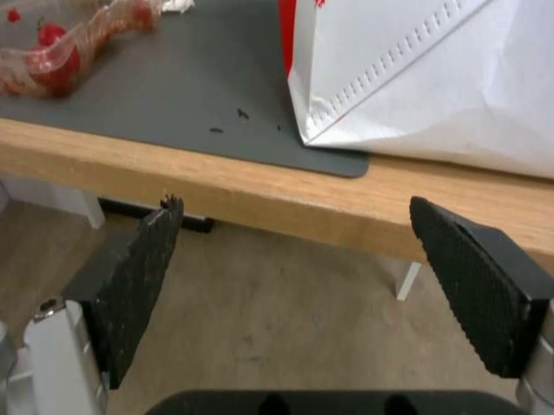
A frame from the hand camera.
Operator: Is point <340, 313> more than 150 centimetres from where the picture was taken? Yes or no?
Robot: No.
